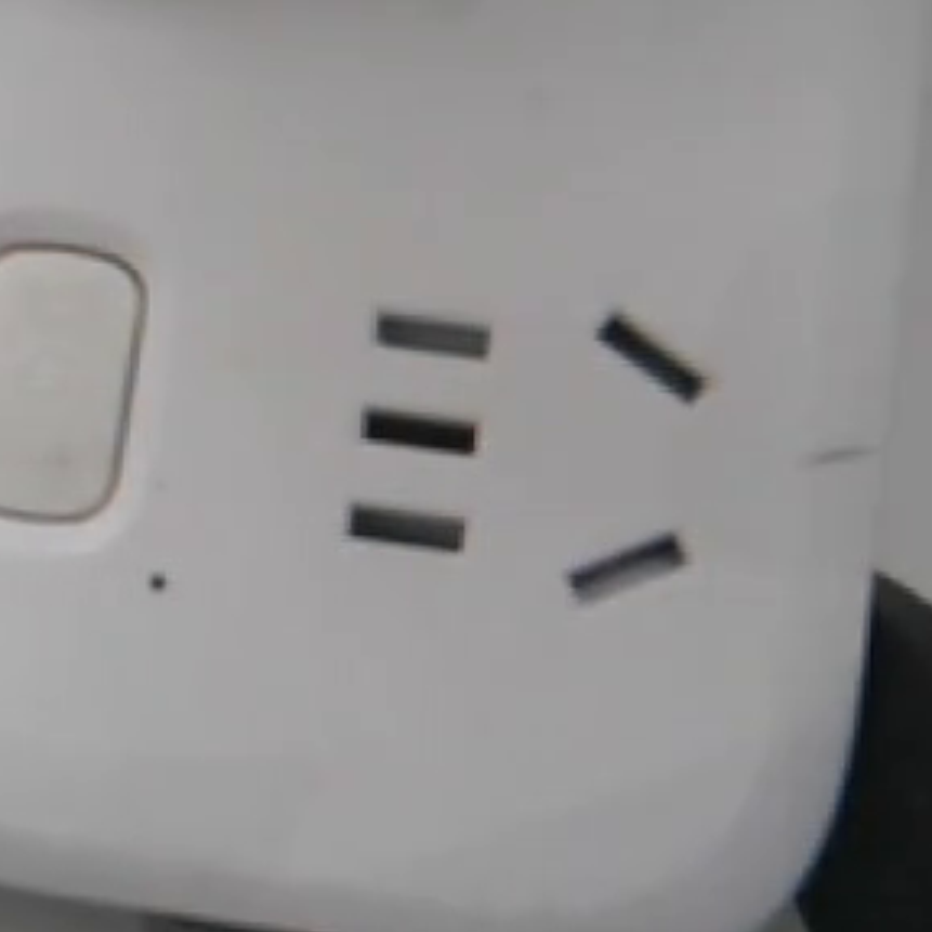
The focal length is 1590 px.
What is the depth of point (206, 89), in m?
0.102
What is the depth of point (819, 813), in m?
0.096
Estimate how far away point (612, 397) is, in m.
0.098
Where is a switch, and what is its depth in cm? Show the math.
Position in the image: (60, 310)
Endpoints: (26, 518), (67, 251)
Size in pixels = √((67 - 26)² + (518 - 251)²) = 270 px
Physical size ≈ 1.7 cm
Depth = focal length · physical size / size in pixels = 1590 · 1.7 / 270 = 10.0 cm
